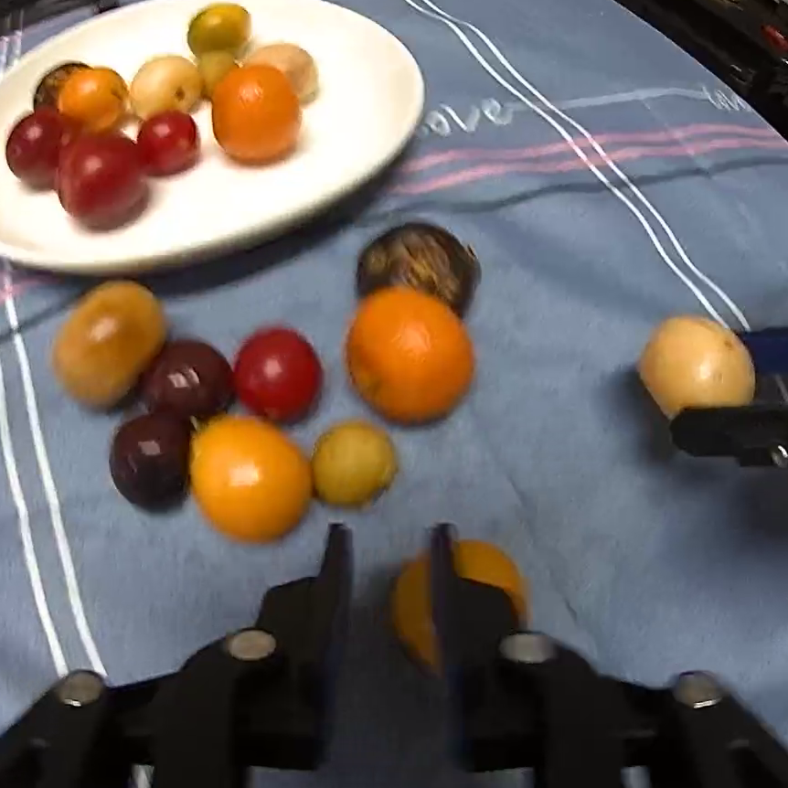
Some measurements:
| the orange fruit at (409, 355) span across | 4.2cm |
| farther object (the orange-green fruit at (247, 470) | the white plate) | the white plate |
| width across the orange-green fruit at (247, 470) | 3.6cm |
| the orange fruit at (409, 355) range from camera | 16.9cm |
